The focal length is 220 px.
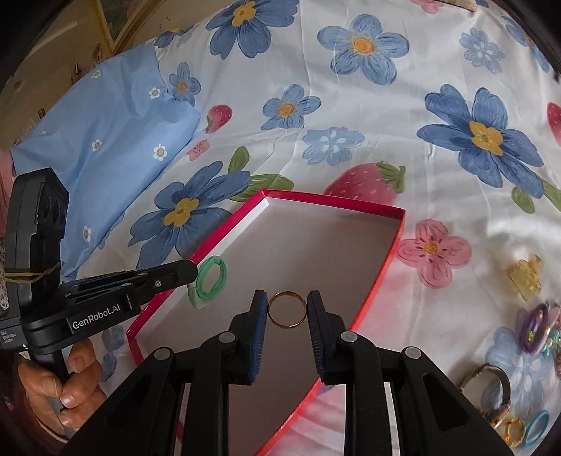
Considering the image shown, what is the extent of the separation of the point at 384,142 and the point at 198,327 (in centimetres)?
38.0

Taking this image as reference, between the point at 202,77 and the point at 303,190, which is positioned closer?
the point at 303,190

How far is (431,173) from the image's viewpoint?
0.237 m

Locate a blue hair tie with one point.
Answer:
[536, 430]

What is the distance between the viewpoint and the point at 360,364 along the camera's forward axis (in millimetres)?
62

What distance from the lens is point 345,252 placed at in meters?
0.215

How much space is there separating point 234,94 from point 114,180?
16.15 inches

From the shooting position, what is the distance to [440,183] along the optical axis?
0.222 m

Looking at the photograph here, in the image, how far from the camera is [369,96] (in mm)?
340

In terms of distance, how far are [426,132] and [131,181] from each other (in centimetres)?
70.8

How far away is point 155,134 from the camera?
498 millimetres

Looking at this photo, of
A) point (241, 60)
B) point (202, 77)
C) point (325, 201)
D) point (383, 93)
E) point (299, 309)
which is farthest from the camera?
point (202, 77)

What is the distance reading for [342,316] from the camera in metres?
0.171

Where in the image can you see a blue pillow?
(102, 147)

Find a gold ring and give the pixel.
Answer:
(286, 309)

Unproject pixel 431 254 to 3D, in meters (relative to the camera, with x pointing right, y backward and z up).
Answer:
(0.147, -0.180, -0.014)

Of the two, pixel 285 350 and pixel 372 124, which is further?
pixel 372 124

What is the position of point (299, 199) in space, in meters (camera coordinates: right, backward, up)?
(0.020, -0.286, 0.054)

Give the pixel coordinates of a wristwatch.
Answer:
(491, 386)

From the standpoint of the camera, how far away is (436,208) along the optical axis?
0.204 m

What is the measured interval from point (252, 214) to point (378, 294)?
210 millimetres
